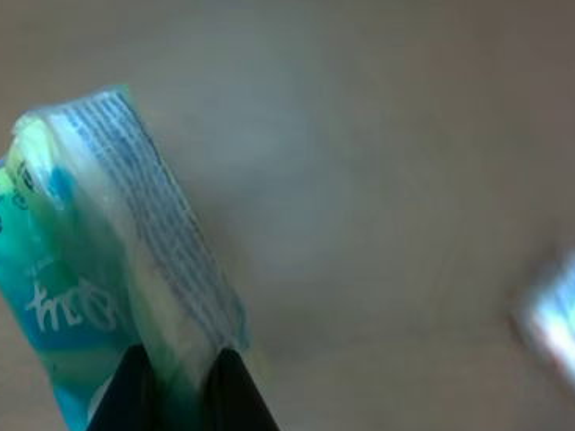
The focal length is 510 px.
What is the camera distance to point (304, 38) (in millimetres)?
293

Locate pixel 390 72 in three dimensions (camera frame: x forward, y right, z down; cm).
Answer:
(30.1, 5.8, -8.2)

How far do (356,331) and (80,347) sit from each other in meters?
0.219

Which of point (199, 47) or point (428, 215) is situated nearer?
point (199, 47)

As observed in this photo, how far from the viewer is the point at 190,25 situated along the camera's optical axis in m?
0.282

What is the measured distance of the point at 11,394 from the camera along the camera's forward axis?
0.869ft

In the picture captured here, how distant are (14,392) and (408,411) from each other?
218mm

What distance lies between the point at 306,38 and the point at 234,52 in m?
0.042

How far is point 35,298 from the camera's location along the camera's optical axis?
94 mm

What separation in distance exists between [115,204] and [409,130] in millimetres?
242

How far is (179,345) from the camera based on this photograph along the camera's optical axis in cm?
8.2

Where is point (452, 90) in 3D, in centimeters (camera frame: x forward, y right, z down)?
(30.6, 9.2, -7.2)

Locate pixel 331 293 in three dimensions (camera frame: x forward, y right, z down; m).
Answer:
(0.294, 0.023, 0.043)

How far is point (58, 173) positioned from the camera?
0.084 m

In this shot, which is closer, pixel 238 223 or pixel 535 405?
pixel 238 223

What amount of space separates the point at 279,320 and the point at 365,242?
6.5 centimetres

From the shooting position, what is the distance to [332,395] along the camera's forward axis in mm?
294

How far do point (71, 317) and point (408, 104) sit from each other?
250 millimetres

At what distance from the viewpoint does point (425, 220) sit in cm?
30.3

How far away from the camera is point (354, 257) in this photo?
296 millimetres

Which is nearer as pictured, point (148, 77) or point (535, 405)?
point (148, 77)
